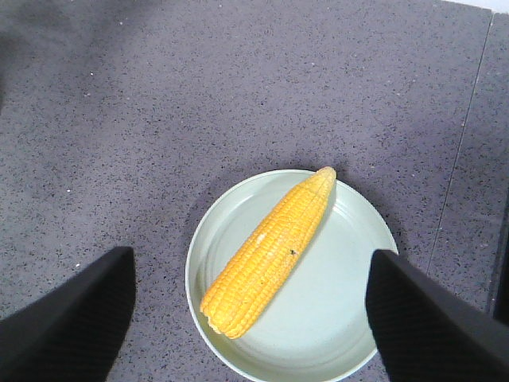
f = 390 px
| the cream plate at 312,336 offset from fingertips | Right 5.3 cm / down 18.8 cm / forward 17.8 cm |
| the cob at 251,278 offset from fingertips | Left 0.1 cm / down 13.0 cm / forward 18.3 cm |
